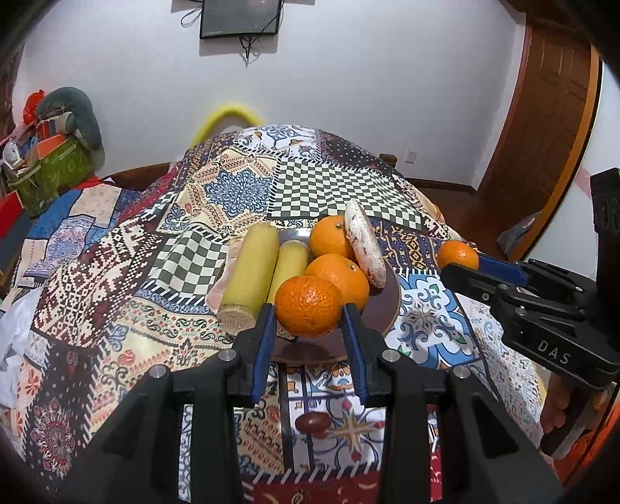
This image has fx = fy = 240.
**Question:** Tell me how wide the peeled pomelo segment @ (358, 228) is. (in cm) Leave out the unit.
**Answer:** 2.5

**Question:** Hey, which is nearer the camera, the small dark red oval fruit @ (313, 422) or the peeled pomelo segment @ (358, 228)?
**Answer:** small dark red oval fruit

